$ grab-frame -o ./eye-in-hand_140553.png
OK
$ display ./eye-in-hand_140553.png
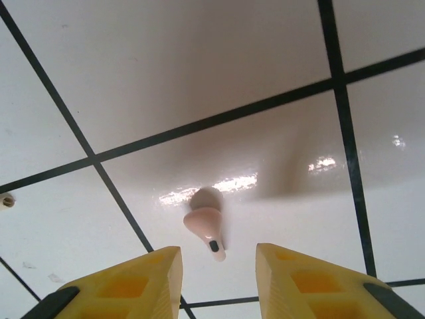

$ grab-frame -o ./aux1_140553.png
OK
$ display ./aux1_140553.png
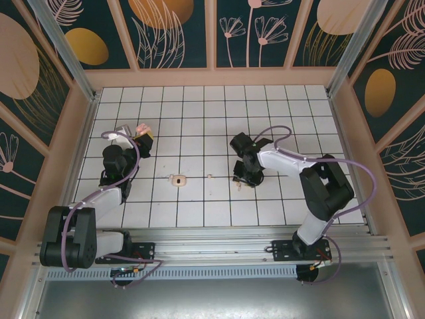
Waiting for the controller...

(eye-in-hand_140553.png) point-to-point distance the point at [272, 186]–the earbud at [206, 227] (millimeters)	32
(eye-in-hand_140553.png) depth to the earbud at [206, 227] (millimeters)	111
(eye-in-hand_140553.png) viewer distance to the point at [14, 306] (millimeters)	181
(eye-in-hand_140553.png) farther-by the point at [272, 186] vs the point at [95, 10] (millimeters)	21
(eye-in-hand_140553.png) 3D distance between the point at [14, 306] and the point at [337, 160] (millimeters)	225
